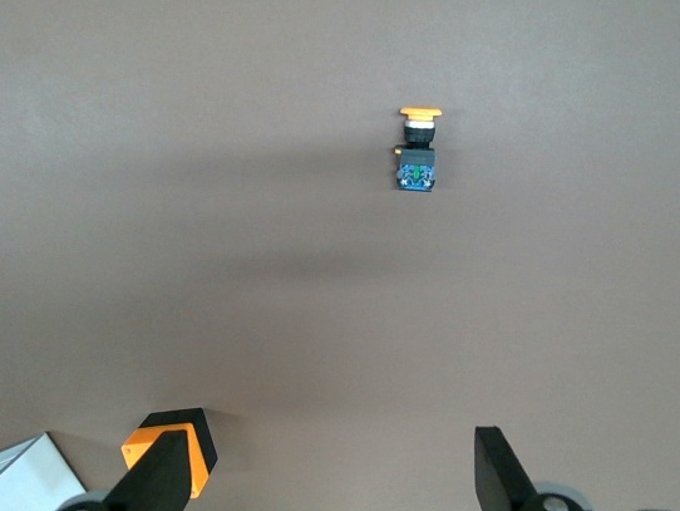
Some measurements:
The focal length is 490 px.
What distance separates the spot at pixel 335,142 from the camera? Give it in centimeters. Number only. 48.9
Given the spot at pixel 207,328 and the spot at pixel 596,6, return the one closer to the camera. spot at pixel 596,6
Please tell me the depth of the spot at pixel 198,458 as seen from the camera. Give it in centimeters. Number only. 56.1
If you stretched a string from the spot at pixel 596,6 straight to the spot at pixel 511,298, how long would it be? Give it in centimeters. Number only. 28.7
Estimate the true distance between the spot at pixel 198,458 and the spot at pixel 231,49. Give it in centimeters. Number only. 44.5
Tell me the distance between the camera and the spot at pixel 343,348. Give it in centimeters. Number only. 54.8
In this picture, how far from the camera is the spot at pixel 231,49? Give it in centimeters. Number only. 47.8
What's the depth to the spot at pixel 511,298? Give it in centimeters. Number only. 50.9
